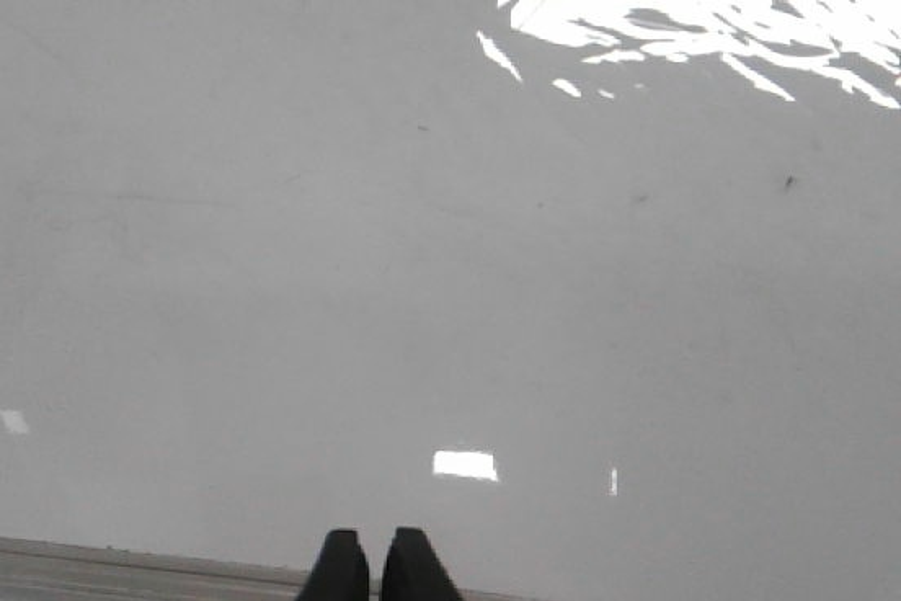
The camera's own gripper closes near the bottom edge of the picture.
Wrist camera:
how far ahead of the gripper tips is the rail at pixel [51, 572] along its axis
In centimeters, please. 4.4
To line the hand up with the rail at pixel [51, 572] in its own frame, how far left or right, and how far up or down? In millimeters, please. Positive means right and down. (-66, 28)
